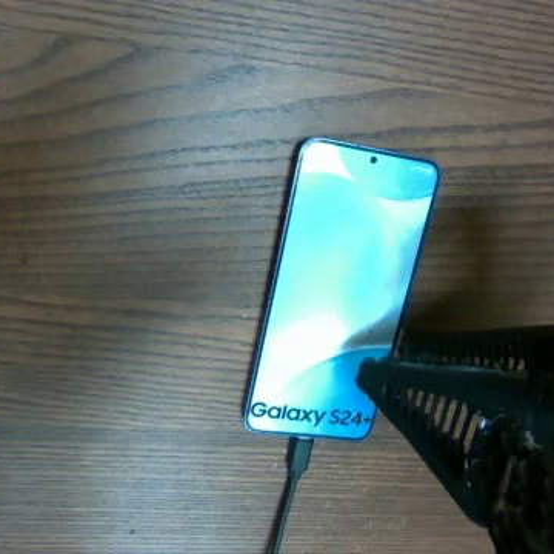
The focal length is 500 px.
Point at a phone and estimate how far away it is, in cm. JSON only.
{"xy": [362, 191], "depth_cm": 24.7}
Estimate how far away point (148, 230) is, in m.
0.247
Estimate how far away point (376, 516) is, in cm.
30.9
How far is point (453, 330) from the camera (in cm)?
28.4
